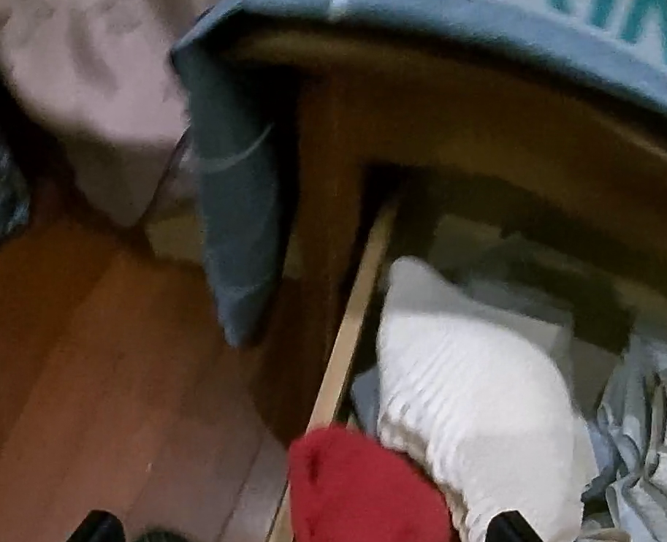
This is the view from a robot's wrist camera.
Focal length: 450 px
**In this picture, how far from the camera is the point at x=648, y=271?**
13 inches

**Tell which is farther away: the point at x=327, y=402 or the point at x=451, y=422.**
the point at x=327, y=402

**Compute the depth of the point at x=538, y=385 in camera coordinates.**
8 inches

